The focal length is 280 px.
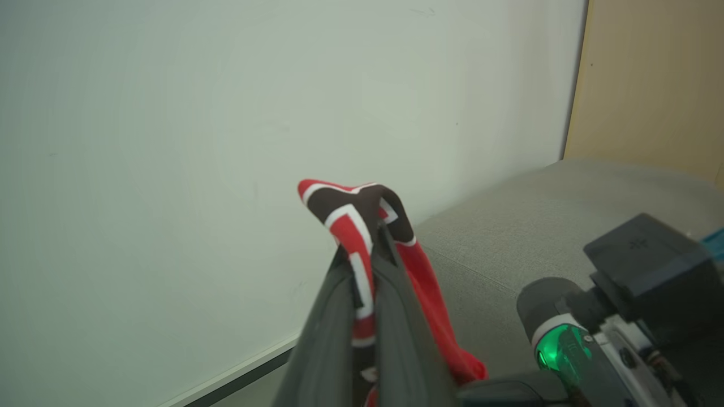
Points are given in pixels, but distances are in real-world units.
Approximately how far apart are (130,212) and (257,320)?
0.349 meters

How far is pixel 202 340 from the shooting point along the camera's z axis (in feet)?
1.857

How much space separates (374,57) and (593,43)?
122.8cm

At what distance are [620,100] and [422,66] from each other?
3.564 ft

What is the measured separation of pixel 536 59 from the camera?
3.419ft

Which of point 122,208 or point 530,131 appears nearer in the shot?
point 122,208

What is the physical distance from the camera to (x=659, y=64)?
3.345ft

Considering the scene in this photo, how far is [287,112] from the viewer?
1.814ft

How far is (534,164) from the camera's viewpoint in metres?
1.266

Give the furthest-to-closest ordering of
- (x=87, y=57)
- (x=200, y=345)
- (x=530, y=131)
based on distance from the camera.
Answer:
1. (x=530, y=131)
2. (x=200, y=345)
3. (x=87, y=57)

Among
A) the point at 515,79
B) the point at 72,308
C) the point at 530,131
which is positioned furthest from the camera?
the point at 530,131

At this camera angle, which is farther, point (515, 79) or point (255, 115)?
point (515, 79)

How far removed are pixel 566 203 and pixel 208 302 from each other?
878 mm

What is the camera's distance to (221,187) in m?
0.517

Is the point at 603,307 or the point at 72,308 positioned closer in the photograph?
the point at 603,307

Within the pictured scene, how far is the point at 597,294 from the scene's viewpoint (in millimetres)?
119

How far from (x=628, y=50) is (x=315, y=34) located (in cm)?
138.5

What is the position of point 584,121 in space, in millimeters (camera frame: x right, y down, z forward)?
(1073, -460, 1283)

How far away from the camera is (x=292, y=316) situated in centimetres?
68.7

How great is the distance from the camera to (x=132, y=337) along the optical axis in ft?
1.593

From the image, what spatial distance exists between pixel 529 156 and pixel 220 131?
1255 mm

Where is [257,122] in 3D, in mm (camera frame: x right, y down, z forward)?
(-207, -183, 525)

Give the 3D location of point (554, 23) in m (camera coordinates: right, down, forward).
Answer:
(0.777, -0.787, 1.058)
